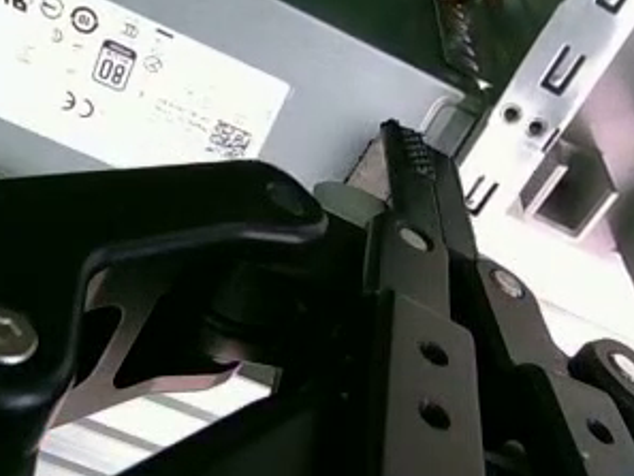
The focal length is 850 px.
How far away from the viewer does the spot at 581,276 sit?
Close to 0.422 metres.
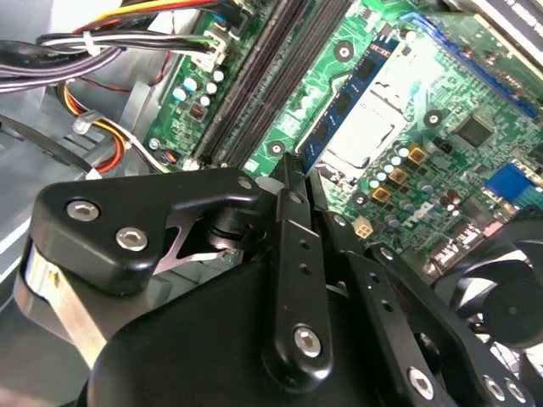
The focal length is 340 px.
How far away from the viewer does the spot at 130,160 sit?
Close to 0.252 metres.
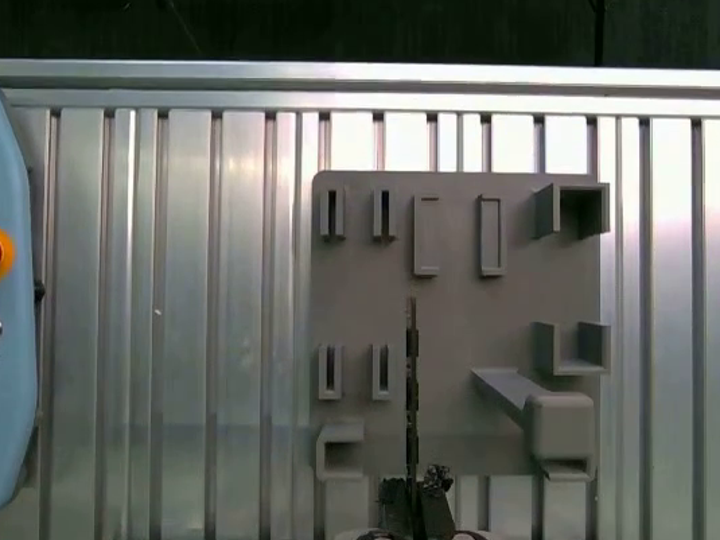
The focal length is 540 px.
How far away from the viewer does the spot at 580,509 sit?
Close to 0.378 metres.
